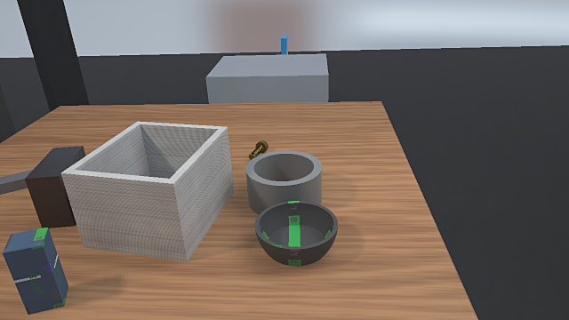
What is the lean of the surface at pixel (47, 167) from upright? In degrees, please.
90 degrees.
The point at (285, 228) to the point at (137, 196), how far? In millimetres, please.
168 millimeters.
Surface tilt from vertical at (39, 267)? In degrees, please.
0 degrees.
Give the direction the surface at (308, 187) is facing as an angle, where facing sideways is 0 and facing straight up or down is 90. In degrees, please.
0 degrees.
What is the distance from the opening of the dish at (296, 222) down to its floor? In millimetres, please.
26 millimeters.
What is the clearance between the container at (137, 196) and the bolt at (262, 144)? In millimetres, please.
88 millimeters.
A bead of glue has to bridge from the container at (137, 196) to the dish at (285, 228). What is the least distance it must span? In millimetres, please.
64 millimeters.
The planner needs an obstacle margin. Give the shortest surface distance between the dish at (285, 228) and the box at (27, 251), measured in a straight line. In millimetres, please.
190 millimeters.
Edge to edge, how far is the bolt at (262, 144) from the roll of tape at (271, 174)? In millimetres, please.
69 millimeters.
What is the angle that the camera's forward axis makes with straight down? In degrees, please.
64 degrees.
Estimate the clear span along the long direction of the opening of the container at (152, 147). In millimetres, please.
129 millimeters.
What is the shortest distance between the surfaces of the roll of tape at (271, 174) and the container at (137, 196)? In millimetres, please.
25 millimeters.
